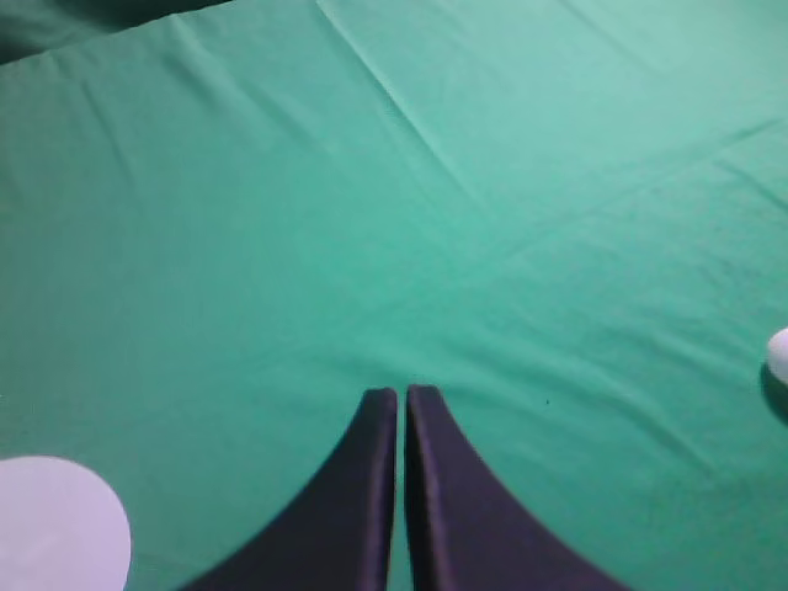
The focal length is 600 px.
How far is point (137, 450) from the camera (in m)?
0.358
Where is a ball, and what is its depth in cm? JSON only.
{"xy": [778, 352], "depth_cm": 38.3}
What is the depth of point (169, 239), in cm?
43.5
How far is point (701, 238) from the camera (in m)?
0.456
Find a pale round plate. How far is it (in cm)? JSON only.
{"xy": [56, 523], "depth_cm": 33.0}
